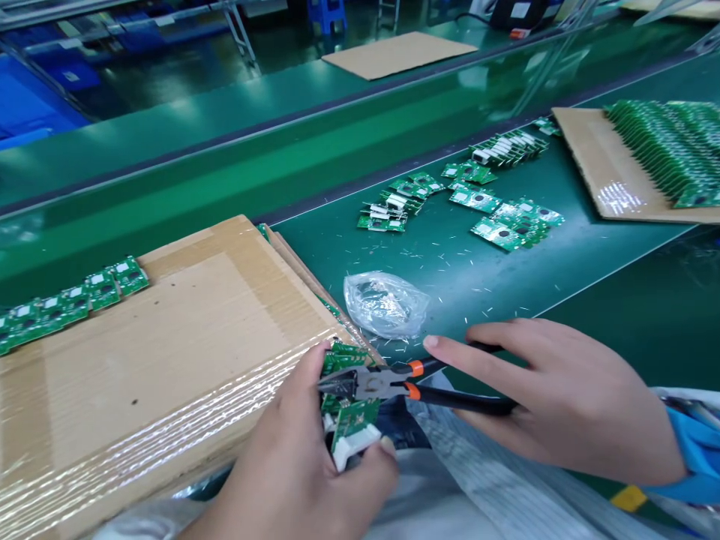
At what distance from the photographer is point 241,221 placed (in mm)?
328

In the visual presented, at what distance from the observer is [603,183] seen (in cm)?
40.8

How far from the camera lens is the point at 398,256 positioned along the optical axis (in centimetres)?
35.0

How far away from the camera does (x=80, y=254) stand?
16.17 inches

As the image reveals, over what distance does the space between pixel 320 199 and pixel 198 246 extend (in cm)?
22.0

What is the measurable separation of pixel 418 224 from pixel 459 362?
0.959 ft

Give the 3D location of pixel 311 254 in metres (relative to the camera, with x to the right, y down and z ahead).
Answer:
(-0.074, -0.031, 0.352)

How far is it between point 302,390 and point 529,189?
50.0 centimetres

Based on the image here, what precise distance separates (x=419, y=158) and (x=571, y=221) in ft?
0.93

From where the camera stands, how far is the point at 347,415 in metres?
0.12

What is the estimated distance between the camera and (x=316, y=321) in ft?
0.82

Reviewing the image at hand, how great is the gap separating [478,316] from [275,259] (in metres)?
0.27

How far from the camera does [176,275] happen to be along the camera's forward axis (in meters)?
0.29

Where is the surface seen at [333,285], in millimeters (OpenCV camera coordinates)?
(-38, 28, 325)

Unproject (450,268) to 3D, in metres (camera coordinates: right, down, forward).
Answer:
(0.122, -0.003, 0.340)

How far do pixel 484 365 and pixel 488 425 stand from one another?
59 mm

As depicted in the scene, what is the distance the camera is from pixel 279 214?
397mm

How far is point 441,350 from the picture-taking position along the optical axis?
144 mm
